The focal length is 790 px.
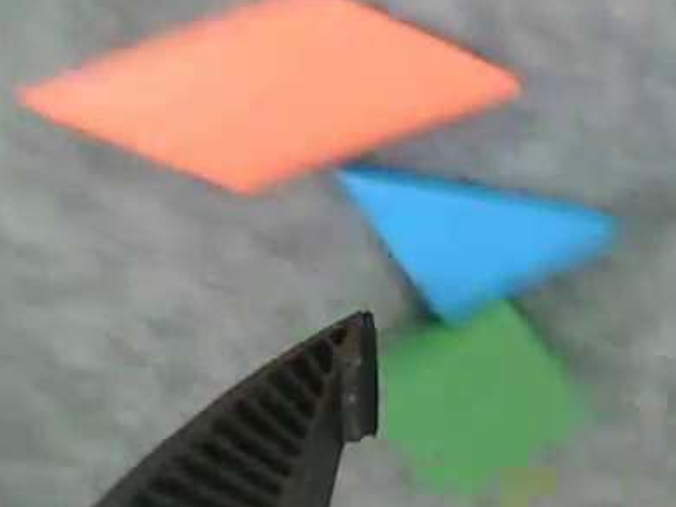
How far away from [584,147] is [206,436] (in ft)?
0.282

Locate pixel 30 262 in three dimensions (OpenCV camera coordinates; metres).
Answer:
(-0.053, 0.001, 0.144)

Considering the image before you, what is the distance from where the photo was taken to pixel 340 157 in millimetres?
139

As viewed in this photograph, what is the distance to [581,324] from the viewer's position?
16.0 centimetres

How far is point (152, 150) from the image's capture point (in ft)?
0.432

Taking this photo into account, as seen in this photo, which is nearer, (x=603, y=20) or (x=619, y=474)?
(x=603, y=20)

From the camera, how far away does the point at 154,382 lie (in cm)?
15.7

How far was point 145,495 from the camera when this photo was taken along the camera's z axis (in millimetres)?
92

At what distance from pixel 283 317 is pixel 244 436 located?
53 mm

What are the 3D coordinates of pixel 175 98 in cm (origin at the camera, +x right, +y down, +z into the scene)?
(-2.6, -2.5, 12.8)

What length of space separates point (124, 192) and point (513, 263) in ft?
0.230

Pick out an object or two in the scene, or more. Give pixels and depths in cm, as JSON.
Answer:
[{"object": "green square", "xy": [479, 401], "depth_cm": 15.5}, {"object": "orange parallelogram", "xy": [269, 86], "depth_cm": 12.8}, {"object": "blue triangle", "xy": [479, 244], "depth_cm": 14.2}]

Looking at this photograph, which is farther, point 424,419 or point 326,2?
point 424,419

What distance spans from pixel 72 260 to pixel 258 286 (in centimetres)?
3.3

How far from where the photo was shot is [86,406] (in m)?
0.158

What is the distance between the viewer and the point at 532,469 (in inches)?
6.88

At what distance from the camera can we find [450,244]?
0.464 ft

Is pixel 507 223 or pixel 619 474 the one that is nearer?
pixel 507 223
